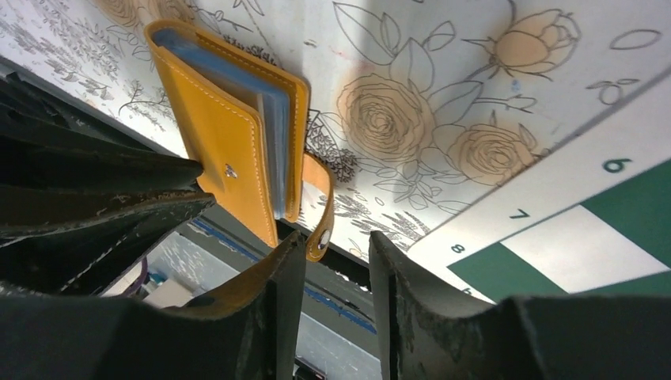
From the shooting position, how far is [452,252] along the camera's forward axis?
0.533ft

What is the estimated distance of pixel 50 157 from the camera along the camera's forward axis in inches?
5.34

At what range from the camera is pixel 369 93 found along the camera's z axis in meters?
0.126

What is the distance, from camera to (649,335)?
0.032 metres

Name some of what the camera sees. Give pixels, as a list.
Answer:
- strap (327,210)

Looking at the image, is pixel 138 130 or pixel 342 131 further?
pixel 138 130

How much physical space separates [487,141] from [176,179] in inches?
6.03

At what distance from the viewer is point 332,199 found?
6.89 inches

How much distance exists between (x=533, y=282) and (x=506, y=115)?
0.083m

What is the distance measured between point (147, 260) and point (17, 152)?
56.3cm

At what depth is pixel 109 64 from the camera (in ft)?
0.683

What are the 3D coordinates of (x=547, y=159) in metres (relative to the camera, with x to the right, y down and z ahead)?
(0.066, -0.011, 0.107)

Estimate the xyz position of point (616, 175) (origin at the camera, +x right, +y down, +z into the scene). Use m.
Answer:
(0.082, -0.005, 0.100)

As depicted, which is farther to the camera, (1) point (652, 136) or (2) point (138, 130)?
(2) point (138, 130)

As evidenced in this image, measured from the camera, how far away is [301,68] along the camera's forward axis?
135 millimetres

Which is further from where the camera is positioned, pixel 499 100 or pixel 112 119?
pixel 112 119

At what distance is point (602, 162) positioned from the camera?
99mm

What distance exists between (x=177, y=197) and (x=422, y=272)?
125 millimetres
